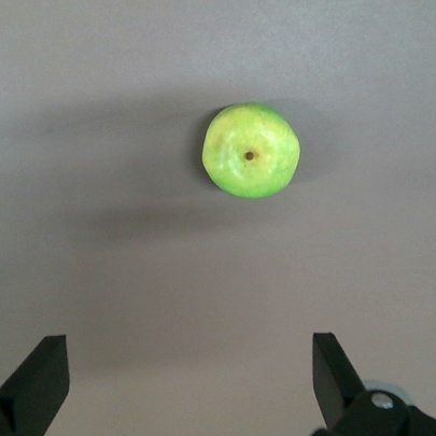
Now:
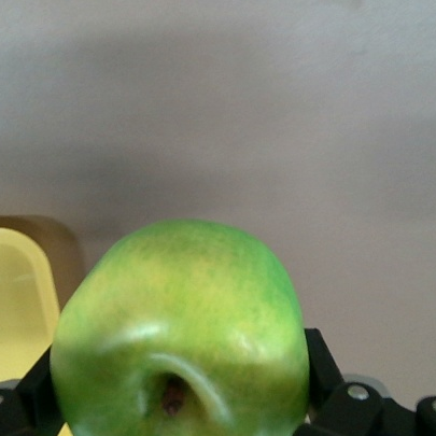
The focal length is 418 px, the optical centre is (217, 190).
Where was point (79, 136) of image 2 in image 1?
out of view
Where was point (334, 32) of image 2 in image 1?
[25, 120]
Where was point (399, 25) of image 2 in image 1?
[72, 112]
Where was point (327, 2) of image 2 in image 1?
[15, 99]
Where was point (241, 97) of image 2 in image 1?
out of view
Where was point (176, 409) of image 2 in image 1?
moved
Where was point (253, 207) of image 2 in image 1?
out of view
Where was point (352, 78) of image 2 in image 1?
[47, 152]
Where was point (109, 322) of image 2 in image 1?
moved
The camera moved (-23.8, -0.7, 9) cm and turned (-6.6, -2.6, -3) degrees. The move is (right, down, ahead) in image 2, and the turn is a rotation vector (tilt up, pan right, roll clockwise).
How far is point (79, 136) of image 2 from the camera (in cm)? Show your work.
Match in image 1: out of view, so can't triangulate
Depth by eye ~ 33.1 cm
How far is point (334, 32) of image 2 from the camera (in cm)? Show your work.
Match in image 1: (25, 120)
Lens distortion: small
With the camera's turn undone = (25, 120) rotated by (6.6, 2.6, 3) degrees = (48, 62)
Parallax in x = 48 - 334 = -286 px
Pixels from centre = 48 - 217 = -169 px
Depth = (focal length * move right - pixels from centre * move ahead) / parallax = (418 * (-23.8) - (-169) * 9) / (-286) = (-9948.4 - (-1521)) / (-286) = -8427.4 / (-286) = 29.5 cm
